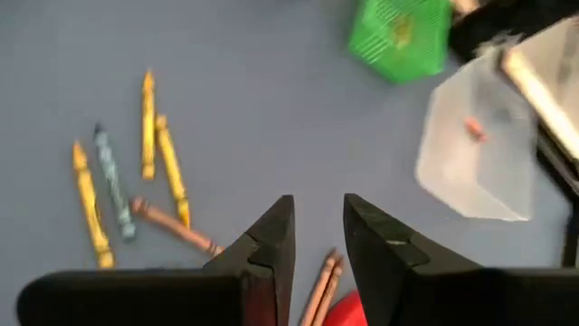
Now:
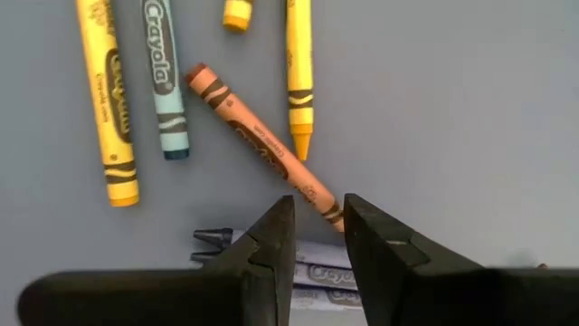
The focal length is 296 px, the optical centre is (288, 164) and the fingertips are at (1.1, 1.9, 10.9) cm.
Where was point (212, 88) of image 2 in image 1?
[142, 205]
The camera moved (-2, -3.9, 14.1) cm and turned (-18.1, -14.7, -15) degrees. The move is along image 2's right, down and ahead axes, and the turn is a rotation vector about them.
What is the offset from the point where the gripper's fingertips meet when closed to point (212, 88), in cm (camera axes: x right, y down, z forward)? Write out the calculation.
Same point in image 1: (142, 205)
Lens distortion: small
Without the rotation = (142, 205) rotated by (18.1, 14.7, 15) degrees = (232, 84)
Disparity in x = 232 - 212 = 20 px
Pixels from centre = 232 - 288 = -56 px
Depth = (focal length * move right - pixels from centre * move ahead) / disparity = (296 * (-2) - (-56) * 14.1) / 20 = (-592 - (-789.6)) / 20 = 197.6 / 20 = 9.9 cm
Right of the camera = (x - centre x) * depth / focal length = (212 - 288) * 9.9 / 296 = -2.5 cm
Down from the camera = (y - centre y) * depth / focal length = (88 - 164) * 9.9 / 296 = -2.5 cm
Offset = (right, down, depth) - fingertips = (-2.5, -2.5, 9.9) - (1.1, 1.9, 10.9) = (-3.6, -4.4, -1.0) cm
If I closed now, would that point be between the fingertips? no
